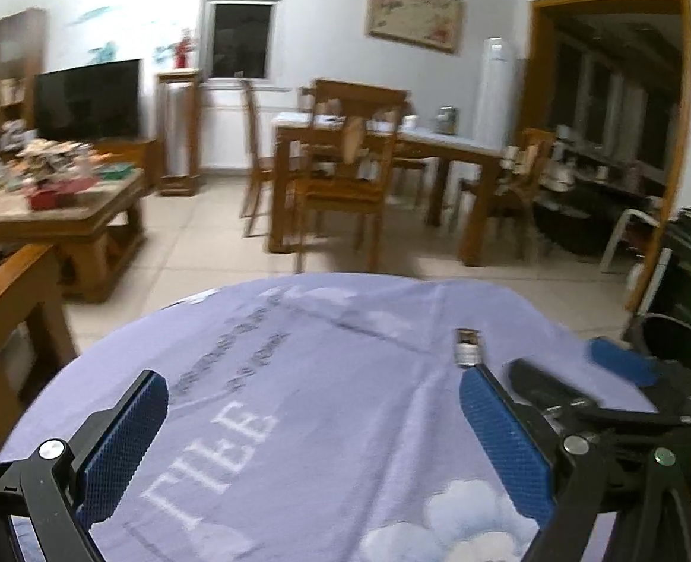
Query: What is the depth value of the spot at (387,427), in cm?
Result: Around 24.8 cm
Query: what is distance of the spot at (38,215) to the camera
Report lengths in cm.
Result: Around 107.3 cm
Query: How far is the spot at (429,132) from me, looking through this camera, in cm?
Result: Around 225.0 cm
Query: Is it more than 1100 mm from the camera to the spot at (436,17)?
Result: Yes
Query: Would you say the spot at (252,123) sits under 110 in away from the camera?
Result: Yes
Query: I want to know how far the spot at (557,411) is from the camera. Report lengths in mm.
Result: Around 129 mm
